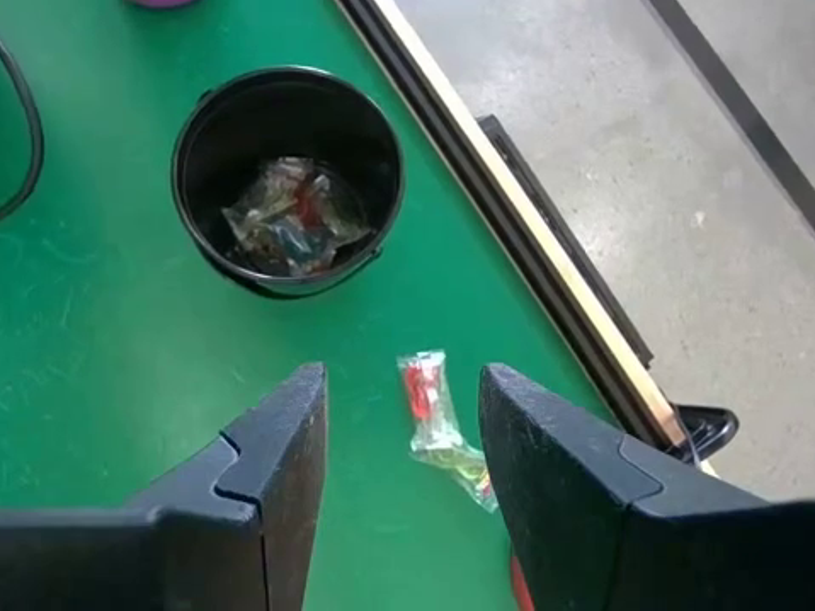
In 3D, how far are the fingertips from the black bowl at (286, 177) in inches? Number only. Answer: 14.2
